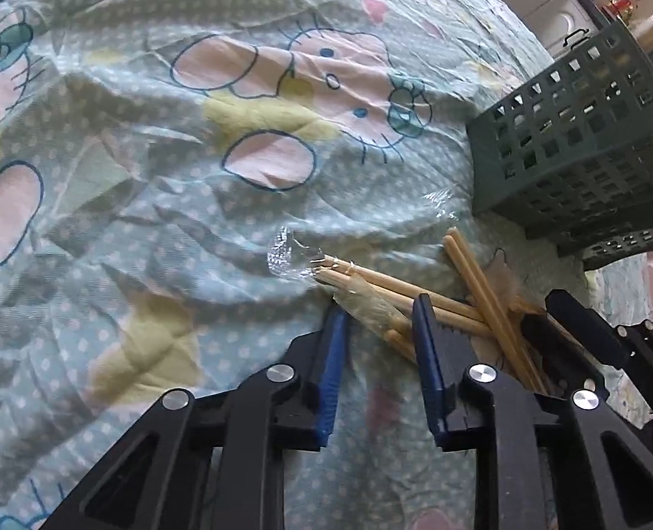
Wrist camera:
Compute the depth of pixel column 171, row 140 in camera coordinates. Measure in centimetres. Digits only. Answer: 10.1
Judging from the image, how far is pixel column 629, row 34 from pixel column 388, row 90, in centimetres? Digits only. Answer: 13.5
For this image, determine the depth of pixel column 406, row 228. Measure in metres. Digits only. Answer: 0.142
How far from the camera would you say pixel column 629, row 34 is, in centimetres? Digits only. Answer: 8.7
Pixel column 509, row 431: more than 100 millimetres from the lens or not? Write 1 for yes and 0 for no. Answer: 0
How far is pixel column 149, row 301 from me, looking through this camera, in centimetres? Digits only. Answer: 8.9
